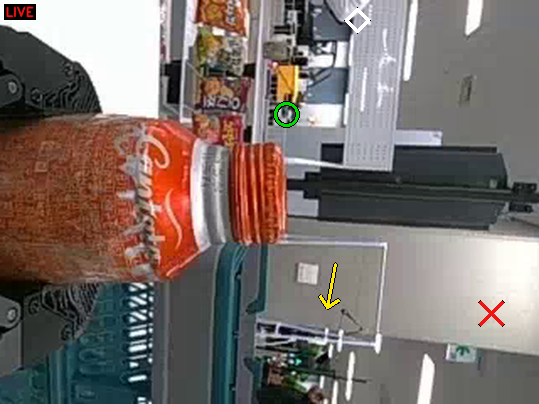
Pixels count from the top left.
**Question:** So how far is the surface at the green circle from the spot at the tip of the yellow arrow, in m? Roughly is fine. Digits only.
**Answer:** 7.1

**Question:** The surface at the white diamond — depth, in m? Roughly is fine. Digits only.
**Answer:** 1.5

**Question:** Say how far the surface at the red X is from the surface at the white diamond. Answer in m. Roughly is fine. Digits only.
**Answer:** 1.8

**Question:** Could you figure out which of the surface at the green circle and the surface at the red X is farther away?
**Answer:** surface at the green circle

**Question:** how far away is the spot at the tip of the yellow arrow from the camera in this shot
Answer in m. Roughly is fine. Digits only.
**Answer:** 2.3

